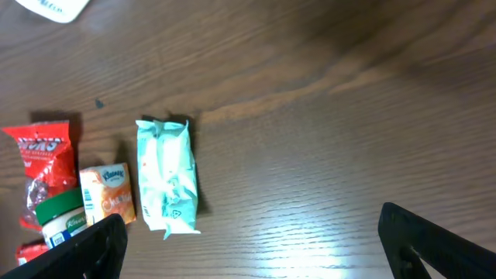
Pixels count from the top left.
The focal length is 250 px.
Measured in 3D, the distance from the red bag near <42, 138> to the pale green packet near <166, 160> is 21.0cm.
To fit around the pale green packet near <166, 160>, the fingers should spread 6.6cm.
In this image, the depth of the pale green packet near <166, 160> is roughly 26.5cm.
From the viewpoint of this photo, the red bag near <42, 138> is 34.1cm away.
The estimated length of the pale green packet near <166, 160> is 12.3cm.
